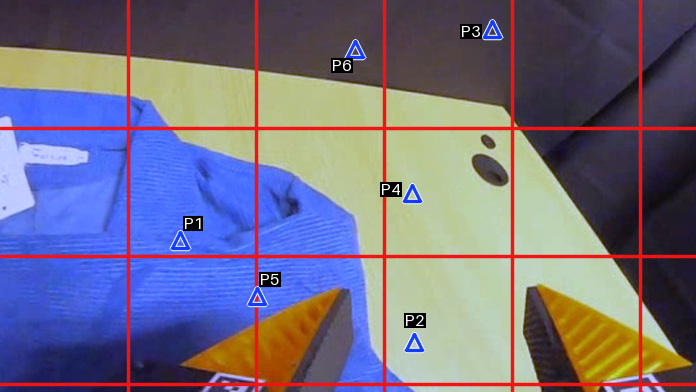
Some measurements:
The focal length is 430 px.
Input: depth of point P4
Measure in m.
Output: 0.410
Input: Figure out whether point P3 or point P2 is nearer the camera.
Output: point P2
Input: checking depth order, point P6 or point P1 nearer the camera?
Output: point P1
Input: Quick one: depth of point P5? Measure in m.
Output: 0.255
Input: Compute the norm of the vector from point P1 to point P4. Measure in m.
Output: 0.234
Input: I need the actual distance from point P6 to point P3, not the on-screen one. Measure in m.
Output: 0.168
